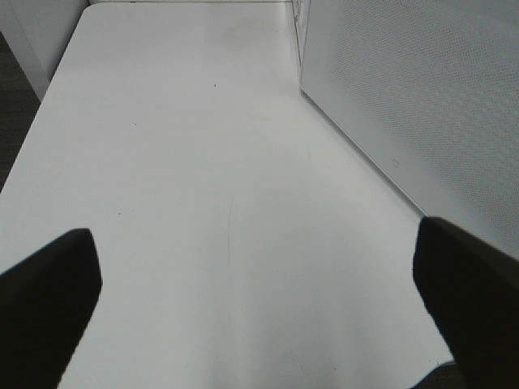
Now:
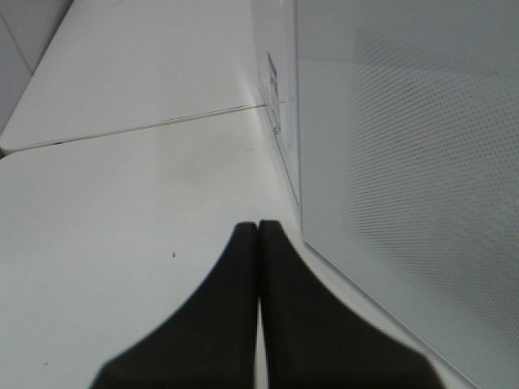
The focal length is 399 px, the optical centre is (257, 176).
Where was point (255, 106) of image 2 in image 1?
[283, 1]
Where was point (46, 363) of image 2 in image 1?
[134, 128]
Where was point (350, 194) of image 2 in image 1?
[333, 52]
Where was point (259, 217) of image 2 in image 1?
[273, 76]
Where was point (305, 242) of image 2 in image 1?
[302, 91]
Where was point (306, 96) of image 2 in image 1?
out of view
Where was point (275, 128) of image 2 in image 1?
[297, 17]
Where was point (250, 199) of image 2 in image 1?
[269, 64]
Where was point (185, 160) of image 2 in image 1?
[227, 31]
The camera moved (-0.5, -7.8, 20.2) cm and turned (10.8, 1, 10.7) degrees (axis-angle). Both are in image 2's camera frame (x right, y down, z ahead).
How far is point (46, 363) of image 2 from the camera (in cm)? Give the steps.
Match in image 1: (134, 128)
Lens distortion: small
Without the rotation = (134, 128) rotated by (-10.8, -1, -10.7) degrees = (126, 227)
Shift in y = 227 - 363 = -136 px
Pixels from centre = 227 - 176 = 51 px
Depth = (focal length * move down - pixels from centre * move ahead) / shift = (399 * (-7.8) - 51 * 20.2) / (-136) = (-3112.2 - 1030.2) / (-136) = -4142.4 / (-136) = 30.5 cm
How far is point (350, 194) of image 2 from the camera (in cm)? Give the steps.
Match in image 1: (333, 52)
Lens distortion: small
Without the rotation = (333, 52) rotated by (-10.8, -1, -10.7) degrees = (306, 120)
Shift in y = 120 - 194 = -74 px
Pixels from centre = 120 - 176 = -56 px
Depth = (focal length * move down - pixels from centre * move ahead) / shift = (399 * (-7.8) - (-56) * 20.2) / (-74) = (-3112.2 - (-1131.2)) / (-74) = -1981 / (-74) = 26.8 cm
